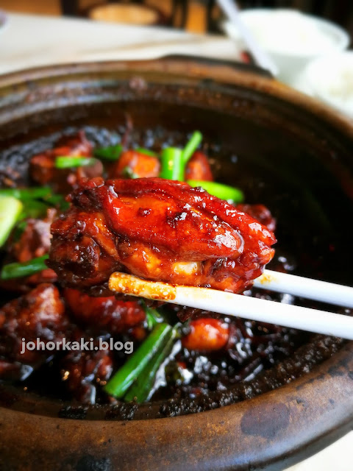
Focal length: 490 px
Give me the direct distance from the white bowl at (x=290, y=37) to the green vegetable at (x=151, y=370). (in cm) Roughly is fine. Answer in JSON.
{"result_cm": 37}
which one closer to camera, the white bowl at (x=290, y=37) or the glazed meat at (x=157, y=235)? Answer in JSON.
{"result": "glazed meat"}
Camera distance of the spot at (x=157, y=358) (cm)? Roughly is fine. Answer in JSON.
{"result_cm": 20}
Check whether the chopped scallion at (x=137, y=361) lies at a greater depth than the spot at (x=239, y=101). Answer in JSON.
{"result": false}
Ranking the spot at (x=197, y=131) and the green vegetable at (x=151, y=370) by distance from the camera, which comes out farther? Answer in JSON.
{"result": "spot at (x=197, y=131)"}
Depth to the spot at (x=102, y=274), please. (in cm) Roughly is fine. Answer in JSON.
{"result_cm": 16}
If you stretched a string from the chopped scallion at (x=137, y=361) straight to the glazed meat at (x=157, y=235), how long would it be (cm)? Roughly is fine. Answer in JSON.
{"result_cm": 7}
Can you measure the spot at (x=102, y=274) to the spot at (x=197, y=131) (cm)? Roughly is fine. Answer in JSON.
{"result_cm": 16}
